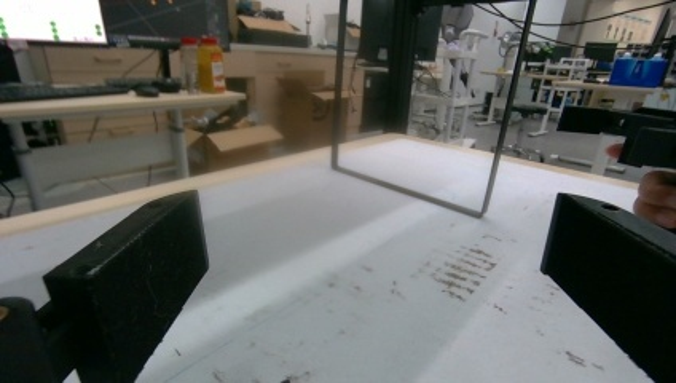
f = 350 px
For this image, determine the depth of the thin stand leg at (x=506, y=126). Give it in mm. 304
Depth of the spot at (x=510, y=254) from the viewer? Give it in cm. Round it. 27
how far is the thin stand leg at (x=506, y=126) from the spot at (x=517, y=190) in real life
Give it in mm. 138
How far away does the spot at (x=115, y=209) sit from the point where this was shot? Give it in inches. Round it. 12
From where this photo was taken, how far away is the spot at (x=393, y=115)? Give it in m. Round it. 1.50
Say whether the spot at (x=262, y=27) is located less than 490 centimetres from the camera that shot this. Yes
